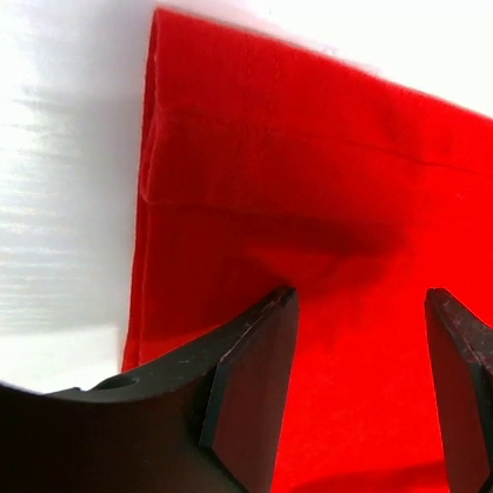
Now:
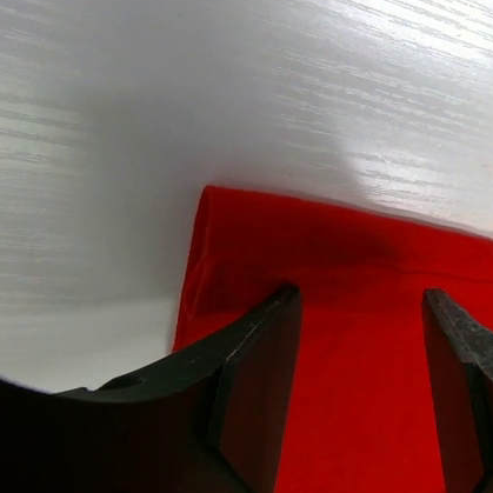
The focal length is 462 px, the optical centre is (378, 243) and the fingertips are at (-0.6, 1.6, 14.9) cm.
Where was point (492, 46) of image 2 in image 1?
out of view
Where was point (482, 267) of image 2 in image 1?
out of view
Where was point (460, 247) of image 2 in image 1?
[486, 139]
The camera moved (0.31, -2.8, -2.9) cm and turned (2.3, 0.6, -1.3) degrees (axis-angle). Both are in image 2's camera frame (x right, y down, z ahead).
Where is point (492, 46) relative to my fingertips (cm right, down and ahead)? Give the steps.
Match in image 1: out of view, so can't triangulate
Estimated depth: about 13.5 cm
Right of the camera = (x - centre x) * depth / focal length = (492 - 378) * 13.5 / 462 = 3.3 cm
Down from the camera = (y - centre y) * depth / focal length = (46 - 243) * 13.5 / 462 = -5.8 cm
Offset = (right, down, depth) - fingertips = (3.3, -5.8, 13.5) - (-0.6, 1.6, 14.9) = (3.9, -7.4, -1.4) cm
Between the fingers? no
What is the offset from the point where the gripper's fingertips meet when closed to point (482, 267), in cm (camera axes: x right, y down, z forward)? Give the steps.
Match in image 1: out of view, so can't triangulate
Estimated depth: about 18.6 cm
Right of the camera = (x - centre x) * depth / focal length = (482 - 378) * 18.6 / 462 = 4.2 cm
Down from the camera = (y - centre y) * depth / focal length = (267 - 243) * 18.6 / 462 = 1.0 cm
Offset = (right, down, depth) - fingertips = (4.2, 1.0, 18.6) - (-0.6, 1.6, 14.9) = (4.8, -0.6, 3.7) cm
Between the fingers? no
